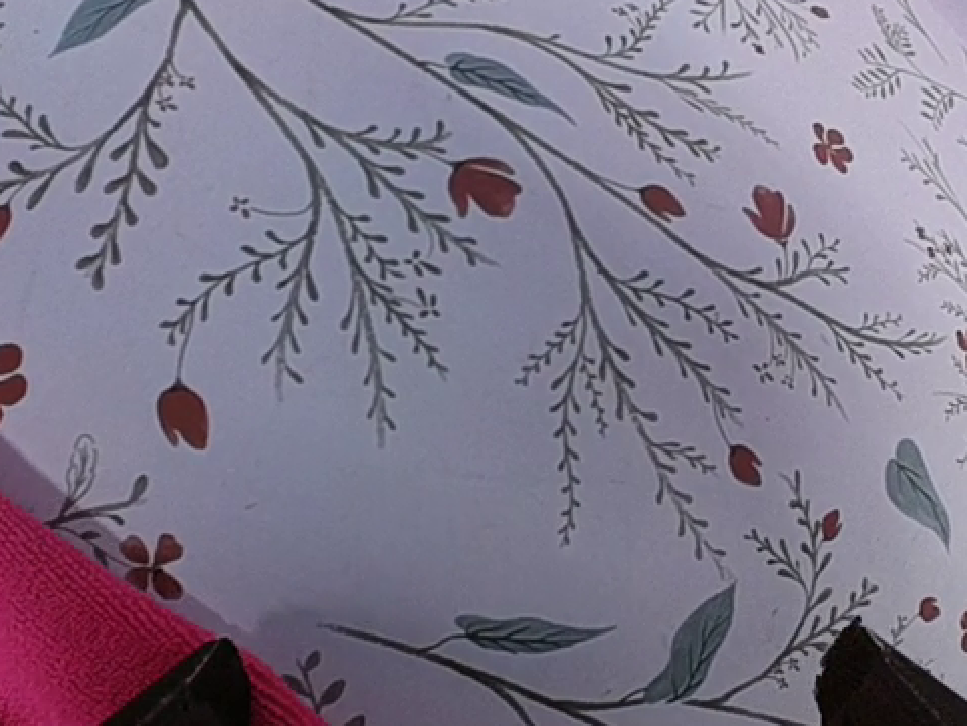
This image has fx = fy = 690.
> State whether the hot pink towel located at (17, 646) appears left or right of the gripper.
left
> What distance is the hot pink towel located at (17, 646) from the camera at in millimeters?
81
